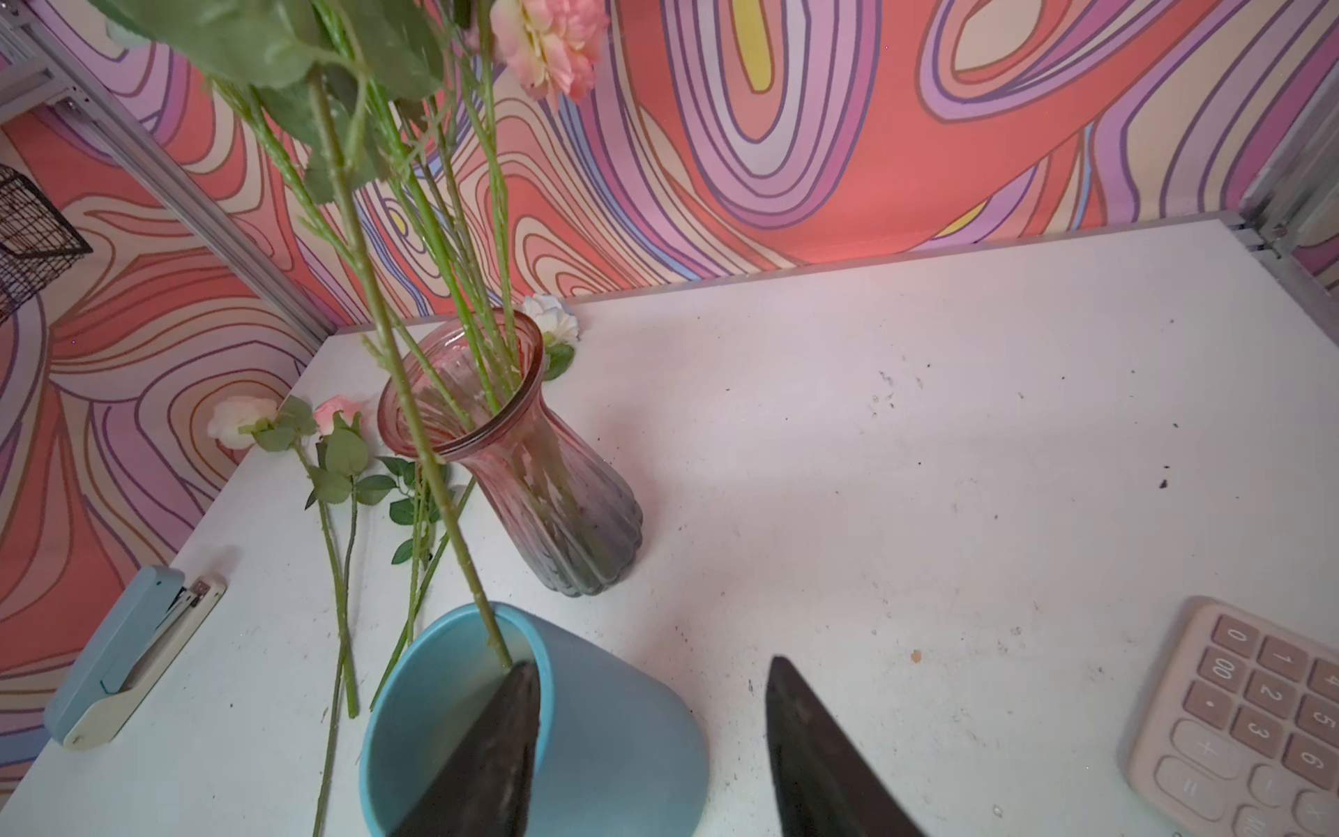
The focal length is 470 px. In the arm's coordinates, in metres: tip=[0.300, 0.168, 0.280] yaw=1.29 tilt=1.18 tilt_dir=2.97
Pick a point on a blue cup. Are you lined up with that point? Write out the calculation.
Blue cup: pixel (621, 754)
Going straight down, the gripper lands at: (756, 794)
Gap right in the picture ≈ -0.041 m
Gap up in the picture ≈ 0.003 m
Picture right, in the arm's axes = (cos(yaw), sin(yaw)) = (cos(1.29), sin(1.29)) = (0.277, 0.961)
Picture up, in the arm's axes = (-sin(yaw), cos(yaw)) = (-0.961, 0.277)
Move = gap right · picture right + gap up · picture up = -0.041 · (0.277, 0.961) + 0.003 · (-0.961, 0.277) = (-0.014, -0.039) m
Goal = tip + move = (0.300, 0.168) + (-0.014, -0.039) = (0.286, 0.129) m
Distance to move = √((-0.014)² + (-0.039)²) = 0.041 m
Lined up (within 0.02 m)? 0.041 ≥ 0.02, so no
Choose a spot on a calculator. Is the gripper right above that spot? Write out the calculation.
Calculator: pixel (1201, 762)
Going straight down, the gripper lands at: (756, 794)
Gap right in the picture ≈ 0.228 m
Gap up in the picture ≈ 0.011 m
Picture right, in the arm's axes = (cos(yaw), sin(yaw)) = (cos(1.29), sin(1.29)) = (0.277, 0.961)
Picture up, in the arm's axes = (-sin(yaw), cos(yaw)) = (-0.961, 0.277)
Move = gap right · picture right + gap up · picture up = 0.228 · (0.277, 0.961) + 0.011 · (-0.961, 0.277) = (0.053, 0.222) m
Goal = tip + move = (0.300, 0.168) + (0.053, 0.222) = (0.353, 0.390) m
Distance to move = √(0.053² + 0.222²) = 0.228 m
Lined up (within 0.02 m)? 0.228 ≥ 0.02, so no
